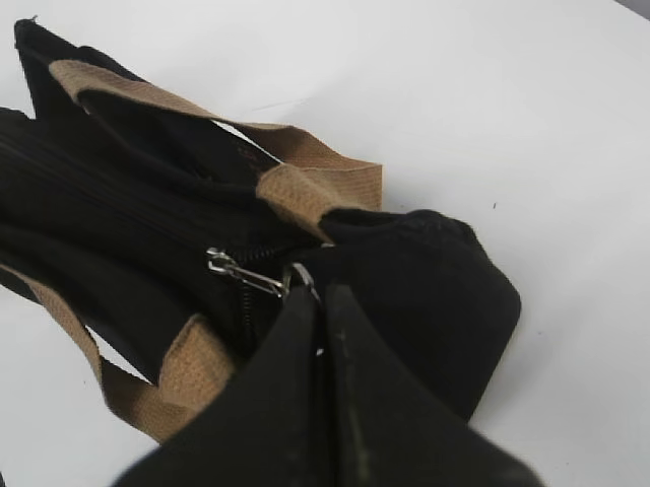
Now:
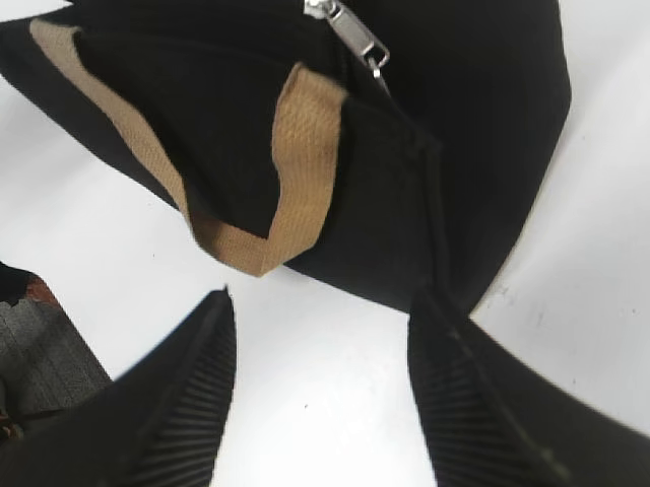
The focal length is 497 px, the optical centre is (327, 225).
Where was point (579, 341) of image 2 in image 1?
out of view
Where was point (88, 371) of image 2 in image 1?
hidden
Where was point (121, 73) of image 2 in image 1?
[27, 264]
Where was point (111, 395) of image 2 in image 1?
on the gripper
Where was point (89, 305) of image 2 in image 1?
[9, 431]
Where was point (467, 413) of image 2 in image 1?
on the gripper
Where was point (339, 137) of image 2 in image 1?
hidden
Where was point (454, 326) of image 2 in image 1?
on the gripper
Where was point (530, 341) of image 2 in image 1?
out of view
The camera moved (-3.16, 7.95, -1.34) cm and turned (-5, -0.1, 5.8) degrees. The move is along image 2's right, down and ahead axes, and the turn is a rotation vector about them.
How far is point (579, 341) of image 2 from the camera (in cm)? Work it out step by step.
Same point in image 1: out of view, so can't triangulate
Estimated depth ≈ 28.1 cm
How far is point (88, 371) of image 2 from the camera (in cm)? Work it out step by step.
Same point in image 1: hidden, so can't triangulate
Estimated depth ≈ 129.8 cm
